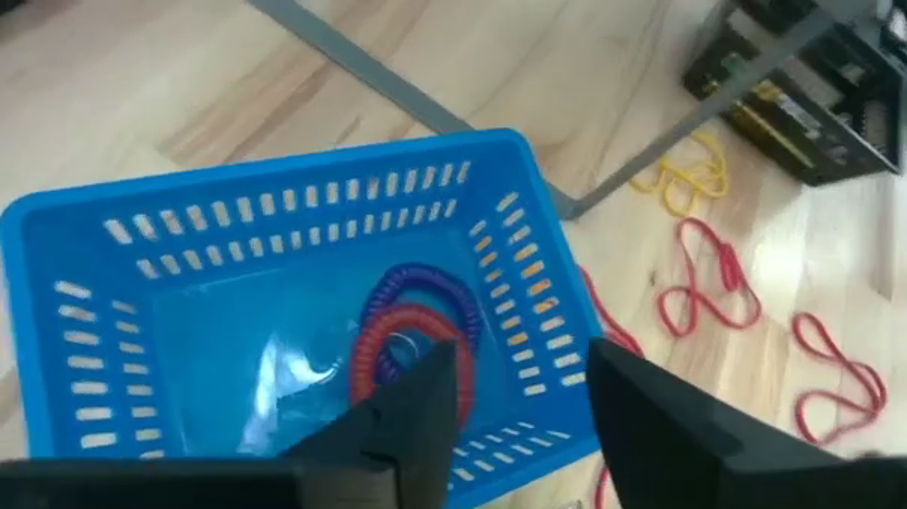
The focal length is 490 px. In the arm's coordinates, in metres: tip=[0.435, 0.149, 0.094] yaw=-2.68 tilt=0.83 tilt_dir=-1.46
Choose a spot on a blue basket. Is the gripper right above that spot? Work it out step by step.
Blue basket: pixel (90, 257)
Going straight down, the gripper lands at: (423, 416)
Offset right in the picture ≈ -0.113 m
Offset up in the picture ≈ 0.036 m
Picture right, in the arm's axes = (cos(yaw), sin(yaw)) = (cos(-2.68), sin(-2.68)) = (-0.895, -0.445)
Picture up, in the arm's axes = (-sin(yaw), cos(yaw)) = (0.445, -0.895)
Move = offset right × picture right + offset up × picture up = -0.113 × (-0.895, -0.445) + 0.036 × (0.445, -0.895) = (0.117, 0.018) m
Goal = tip + move = (0.435, 0.149) + (0.117, 0.018) = (0.552, 0.167) m
Distance to move = √(0.117² + 0.018²) = 0.118 m
Lined up (within 0.02 m)? 0.118 ≥ 0.02, so no
